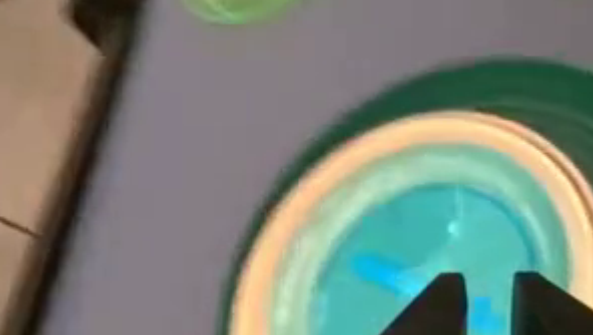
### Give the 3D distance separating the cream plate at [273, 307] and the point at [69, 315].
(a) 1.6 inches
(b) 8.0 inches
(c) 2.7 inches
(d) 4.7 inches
(b) 8.0 inches

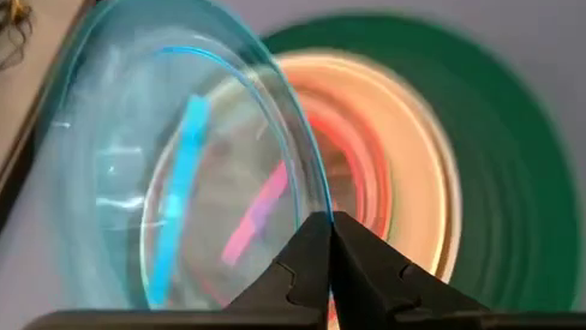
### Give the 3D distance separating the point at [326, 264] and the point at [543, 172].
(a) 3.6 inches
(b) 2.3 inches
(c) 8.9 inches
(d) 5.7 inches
(d) 5.7 inches

